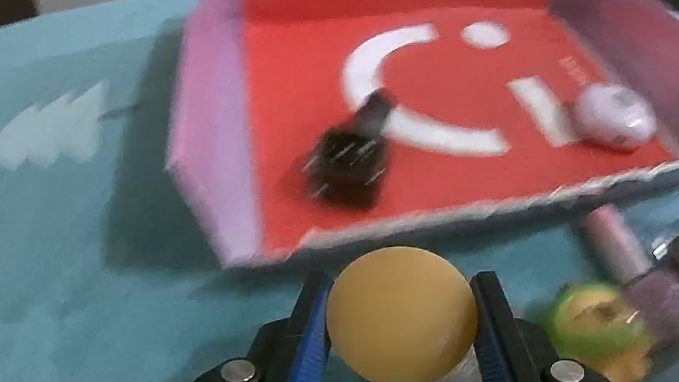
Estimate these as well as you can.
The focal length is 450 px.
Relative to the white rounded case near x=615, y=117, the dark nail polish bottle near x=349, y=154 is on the left in the image.
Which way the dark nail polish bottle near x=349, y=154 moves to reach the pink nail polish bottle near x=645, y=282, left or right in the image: right.
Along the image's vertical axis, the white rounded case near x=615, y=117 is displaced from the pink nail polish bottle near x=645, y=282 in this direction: up.
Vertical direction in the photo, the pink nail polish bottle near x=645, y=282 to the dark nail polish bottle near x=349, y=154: up.
